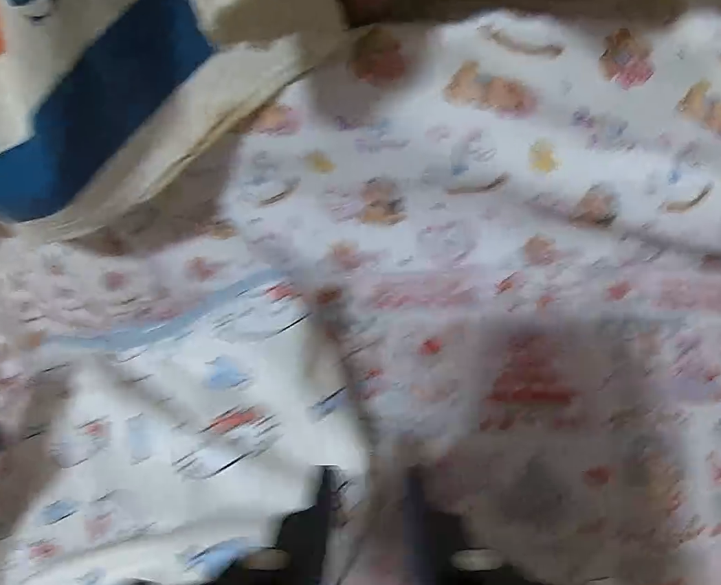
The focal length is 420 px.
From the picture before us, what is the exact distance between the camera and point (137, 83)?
0.195 m

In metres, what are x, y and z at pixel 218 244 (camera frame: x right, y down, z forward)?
(-0.112, -0.041, 0.322)

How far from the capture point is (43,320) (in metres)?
0.481

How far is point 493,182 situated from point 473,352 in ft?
0.323

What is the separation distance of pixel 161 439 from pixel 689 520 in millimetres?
242

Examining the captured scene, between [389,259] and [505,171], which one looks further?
[389,259]

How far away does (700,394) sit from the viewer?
0.146m

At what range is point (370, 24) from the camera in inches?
7.63

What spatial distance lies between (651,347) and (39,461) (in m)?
0.399

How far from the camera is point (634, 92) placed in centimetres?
17.1

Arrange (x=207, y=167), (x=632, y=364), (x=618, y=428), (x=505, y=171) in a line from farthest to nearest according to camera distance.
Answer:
(x=207, y=167) → (x=505, y=171) → (x=632, y=364) → (x=618, y=428)

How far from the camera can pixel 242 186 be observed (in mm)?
279

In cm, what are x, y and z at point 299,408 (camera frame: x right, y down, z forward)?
(-2.7, 5.0, 17.8)

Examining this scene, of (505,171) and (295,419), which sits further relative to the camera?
(505,171)

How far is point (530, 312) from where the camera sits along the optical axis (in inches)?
8.43

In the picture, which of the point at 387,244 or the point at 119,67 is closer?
the point at 119,67

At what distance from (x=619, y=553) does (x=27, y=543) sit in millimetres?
307

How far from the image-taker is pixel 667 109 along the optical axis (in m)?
0.169

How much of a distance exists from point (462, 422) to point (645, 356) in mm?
100

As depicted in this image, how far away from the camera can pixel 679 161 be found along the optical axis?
184 millimetres

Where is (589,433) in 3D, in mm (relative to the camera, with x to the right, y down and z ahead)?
(97, 56, 151)

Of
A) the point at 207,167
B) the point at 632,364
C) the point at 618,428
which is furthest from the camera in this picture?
the point at 207,167

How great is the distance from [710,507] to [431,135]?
0.224 meters
